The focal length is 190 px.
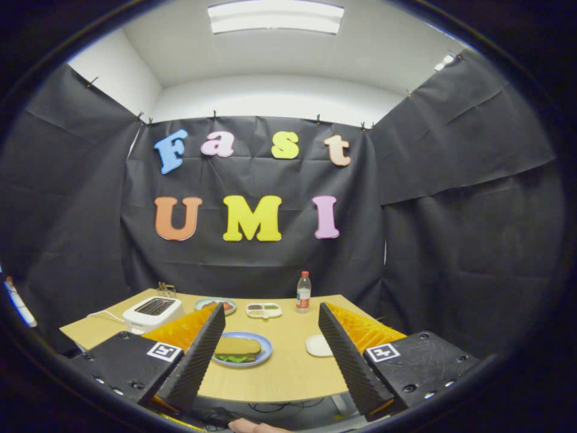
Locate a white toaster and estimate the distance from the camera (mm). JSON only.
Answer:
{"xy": [152, 313], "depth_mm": 354}

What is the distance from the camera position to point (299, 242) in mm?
1160

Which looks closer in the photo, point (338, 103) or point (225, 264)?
point (225, 264)

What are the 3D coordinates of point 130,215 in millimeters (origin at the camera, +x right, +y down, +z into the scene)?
(-1016, -16, 935)

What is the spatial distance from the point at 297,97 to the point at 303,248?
1.43 metres

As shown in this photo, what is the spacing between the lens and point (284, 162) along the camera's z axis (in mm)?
1248

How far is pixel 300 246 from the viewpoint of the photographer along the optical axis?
3.791 feet

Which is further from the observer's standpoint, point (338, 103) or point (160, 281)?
point (338, 103)

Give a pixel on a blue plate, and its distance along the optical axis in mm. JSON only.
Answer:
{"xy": [262, 355], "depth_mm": 404}

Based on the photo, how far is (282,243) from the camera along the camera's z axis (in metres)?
1.15

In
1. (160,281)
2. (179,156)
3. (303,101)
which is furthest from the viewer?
(303,101)

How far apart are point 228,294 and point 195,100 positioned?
5.913ft

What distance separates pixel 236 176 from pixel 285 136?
491 millimetres

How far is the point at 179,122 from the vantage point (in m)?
1.15

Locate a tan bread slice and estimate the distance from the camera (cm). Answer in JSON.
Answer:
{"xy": [238, 344], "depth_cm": 40.6}

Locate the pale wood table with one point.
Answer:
(286,372)

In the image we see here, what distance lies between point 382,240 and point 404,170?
1.780 feet

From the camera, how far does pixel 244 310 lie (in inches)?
31.31

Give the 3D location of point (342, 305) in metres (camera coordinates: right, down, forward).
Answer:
(0.272, 0.504, 0.839)

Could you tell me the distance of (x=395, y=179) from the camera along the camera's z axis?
108.9 centimetres

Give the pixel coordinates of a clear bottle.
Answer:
[303,293]

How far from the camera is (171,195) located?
1.08 metres
